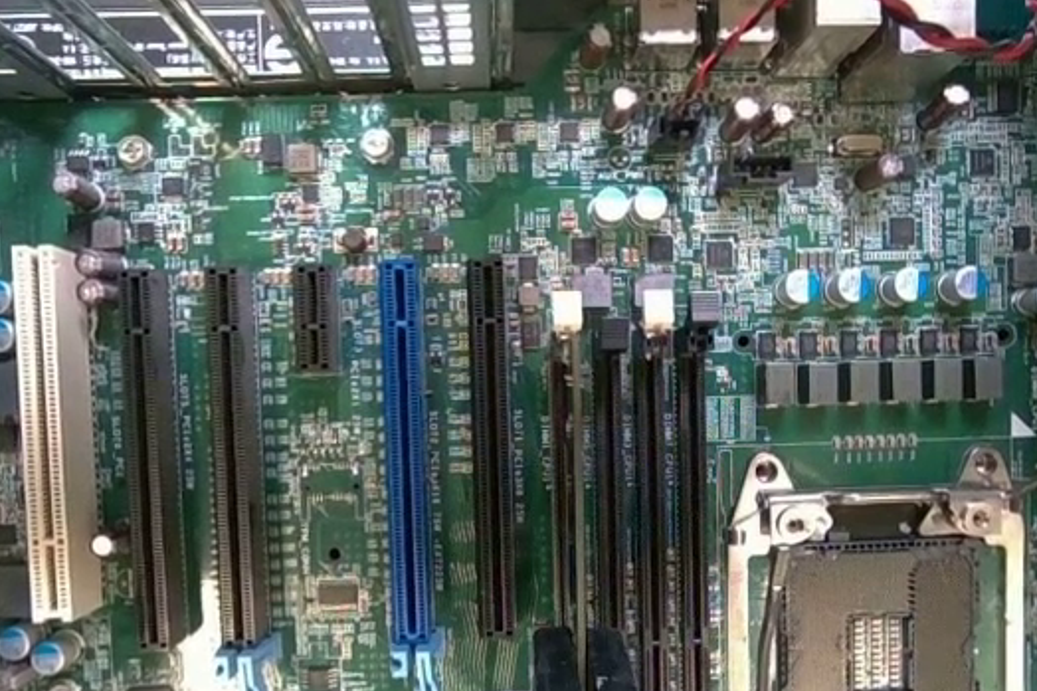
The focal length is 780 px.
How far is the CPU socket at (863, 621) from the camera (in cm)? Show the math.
Physical size ≈ 7.8 cm
Endpoints: (725, 624), (1024, 619)
Size in pixels = √((1024 − 725)² + (624 − 619)²) = 299 px
Distance = focal length × physical size ÷ size in pixels = 780 × 7.8 ÷ 299 = 20.3 cm
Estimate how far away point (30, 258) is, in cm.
17.5
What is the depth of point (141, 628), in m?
0.186
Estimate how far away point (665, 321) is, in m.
0.176
